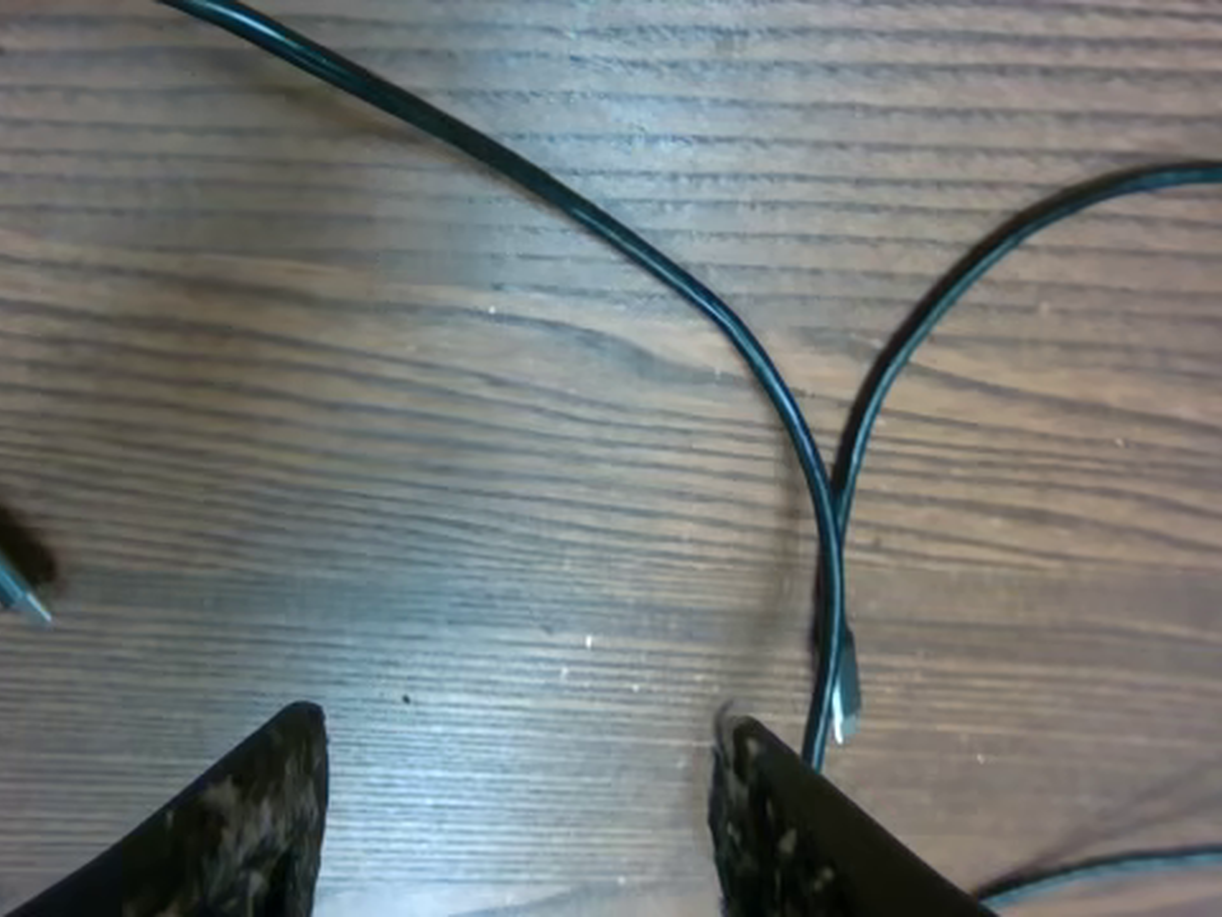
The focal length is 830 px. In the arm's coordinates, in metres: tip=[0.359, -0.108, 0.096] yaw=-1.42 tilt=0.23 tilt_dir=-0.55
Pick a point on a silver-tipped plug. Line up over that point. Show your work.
Silver-tipped plug: at (1, 574)
Where the gripper would land: (462, 484)
Error right in the image ≈ -0.100 m
Error up in the image ≈ -0.014 m
Image right, in the arm's axes = (cos(yaw), sin(yaw)) = (cos(-1.42), sin(-1.42)) = (0.150, -0.989)
Image up, in the arm's axes = (-sin(yaw), cos(yaw)) = (0.989, 0.150)
Move = error right × image right + error up × image up = -0.100 × (0.150, -0.989) + (-0.014) × (0.989, 0.150) = (-0.029, 0.097) m
Goal = tip + move = (0.359, -0.108) + (-0.029, 0.097) = (0.330, -0.011) m
Length of the move = √((-0.029)² + 0.097²) = 0.101 m
Lined up before the move (within 0.02 m)? 0.101 ≥ 0.02, so no
